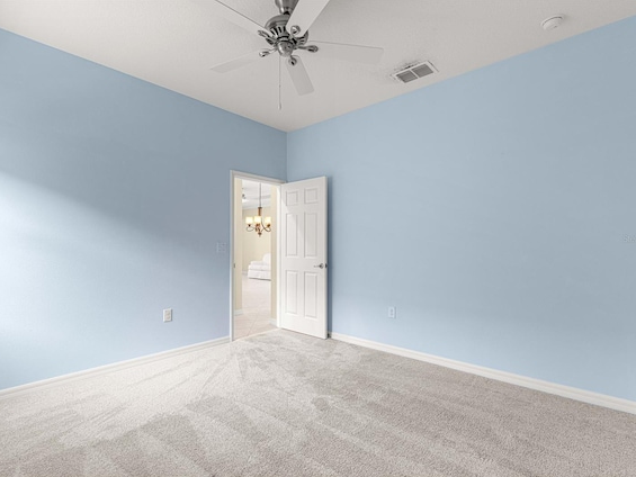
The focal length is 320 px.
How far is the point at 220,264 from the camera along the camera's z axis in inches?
150

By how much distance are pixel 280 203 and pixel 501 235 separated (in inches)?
111

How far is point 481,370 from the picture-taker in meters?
3.05

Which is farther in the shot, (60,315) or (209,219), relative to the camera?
(209,219)

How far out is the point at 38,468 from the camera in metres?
1.67

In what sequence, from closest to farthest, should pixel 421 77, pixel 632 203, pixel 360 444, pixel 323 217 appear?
pixel 360 444
pixel 632 203
pixel 421 77
pixel 323 217

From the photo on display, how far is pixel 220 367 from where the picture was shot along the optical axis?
311 centimetres

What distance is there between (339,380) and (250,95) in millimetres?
3066

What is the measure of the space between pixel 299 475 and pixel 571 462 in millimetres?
1512

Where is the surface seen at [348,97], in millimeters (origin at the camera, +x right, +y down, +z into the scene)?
(333, -1592, 3661)

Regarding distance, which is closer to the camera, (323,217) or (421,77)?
(421,77)

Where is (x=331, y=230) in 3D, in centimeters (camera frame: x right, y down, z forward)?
(17, -11, 424)

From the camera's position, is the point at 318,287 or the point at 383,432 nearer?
the point at 383,432

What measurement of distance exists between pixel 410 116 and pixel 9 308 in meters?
4.04

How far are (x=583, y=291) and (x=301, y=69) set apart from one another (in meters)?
2.73

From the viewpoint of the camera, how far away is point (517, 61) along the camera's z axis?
2903mm

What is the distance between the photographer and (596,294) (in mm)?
2560

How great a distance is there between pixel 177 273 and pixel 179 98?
192 cm

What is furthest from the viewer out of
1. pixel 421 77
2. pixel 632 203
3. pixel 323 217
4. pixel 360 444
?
pixel 323 217

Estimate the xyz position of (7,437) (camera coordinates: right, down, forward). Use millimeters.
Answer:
(-1945, 1242, 1926)

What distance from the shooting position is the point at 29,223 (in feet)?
8.11

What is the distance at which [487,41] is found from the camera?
8.80ft

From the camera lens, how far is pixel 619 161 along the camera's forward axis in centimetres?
249
